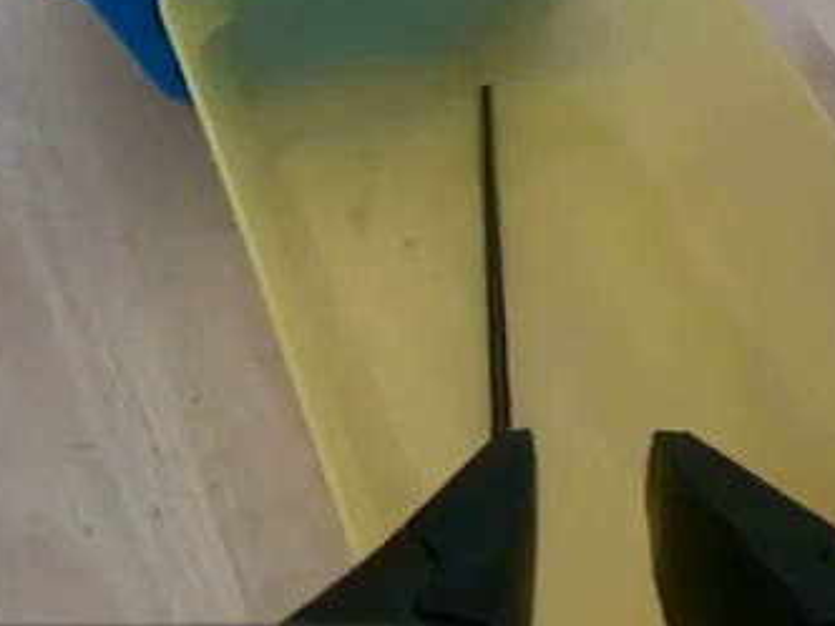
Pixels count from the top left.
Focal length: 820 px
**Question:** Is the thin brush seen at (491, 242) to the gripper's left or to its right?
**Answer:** left

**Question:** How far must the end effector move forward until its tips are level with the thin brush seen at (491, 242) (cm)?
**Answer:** 13.0

